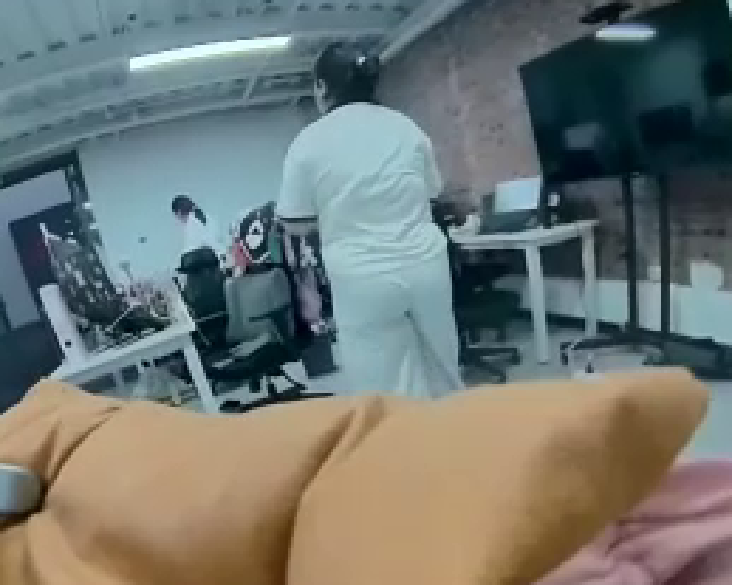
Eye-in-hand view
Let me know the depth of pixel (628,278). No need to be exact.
208 cm.
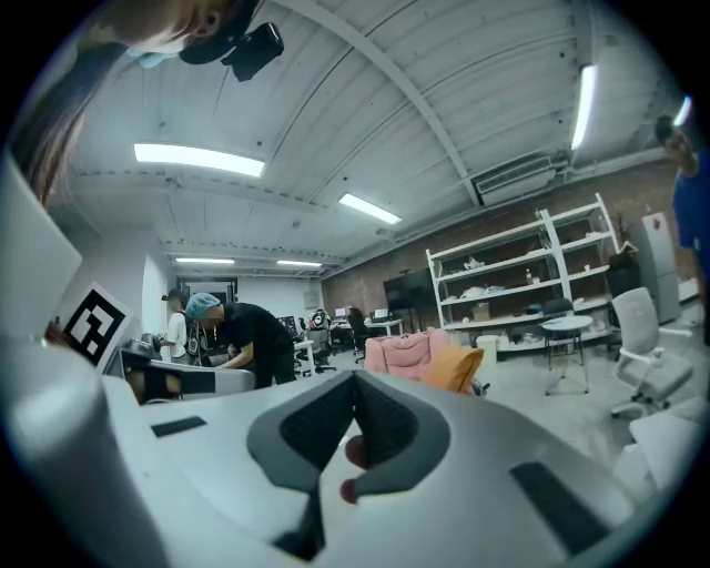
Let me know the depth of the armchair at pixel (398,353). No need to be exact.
120 cm.
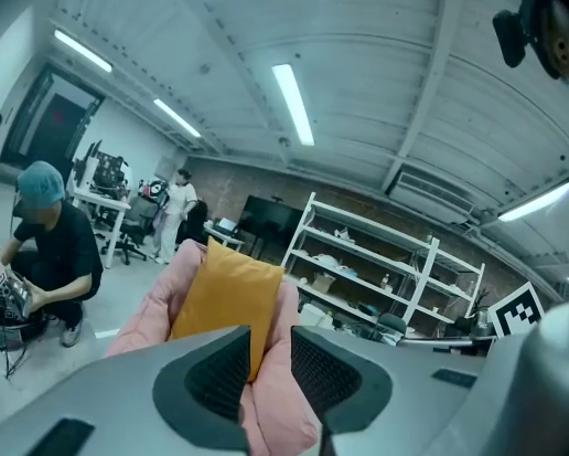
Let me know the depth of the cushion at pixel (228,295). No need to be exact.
56 cm.
